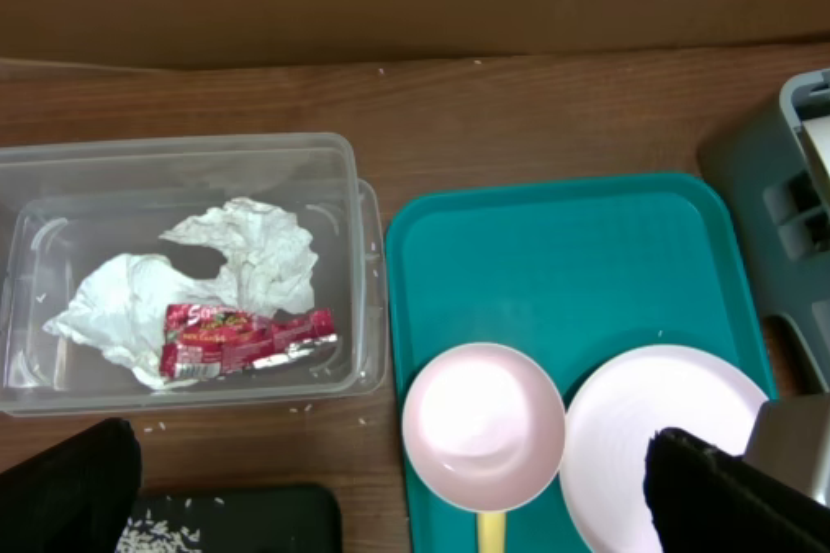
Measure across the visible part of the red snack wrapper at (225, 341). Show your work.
Actual span ≈ 13.3 cm
Endpoints: (166, 341), (336, 341)
Apparent span = 336 - 166 = 170 px
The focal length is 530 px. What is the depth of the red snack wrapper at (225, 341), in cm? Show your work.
Distance from the camera = focal length × actual span / apparent span = 530 × 13.3 / 170 = 41.5 cm
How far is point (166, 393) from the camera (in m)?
0.420
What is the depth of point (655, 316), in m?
0.455
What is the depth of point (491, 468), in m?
0.412
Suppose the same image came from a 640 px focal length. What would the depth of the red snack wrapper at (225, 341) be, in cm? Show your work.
Distance from the camera = focal length × actual span / apparent span = 640 × 13.3 / 170 = 50.1 cm
